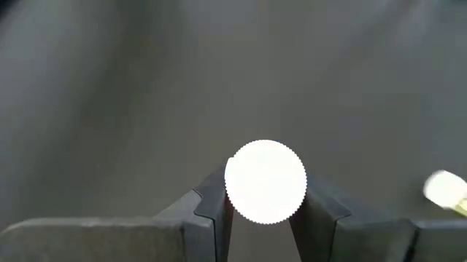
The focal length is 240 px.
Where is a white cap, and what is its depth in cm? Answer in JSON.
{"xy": [445, 189], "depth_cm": 18.5}
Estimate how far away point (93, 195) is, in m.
0.219
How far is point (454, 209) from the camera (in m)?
0.187
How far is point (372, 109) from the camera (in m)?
0.236
